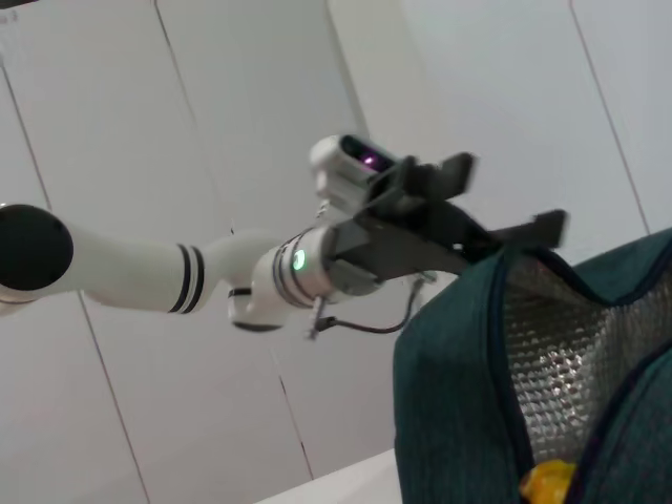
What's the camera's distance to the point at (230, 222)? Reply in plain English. That's 4.5 ft.
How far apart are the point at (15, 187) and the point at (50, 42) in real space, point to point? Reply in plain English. Somewhere around 1.0 ft.
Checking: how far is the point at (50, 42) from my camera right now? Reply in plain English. I'd estimate 4.4 ft.
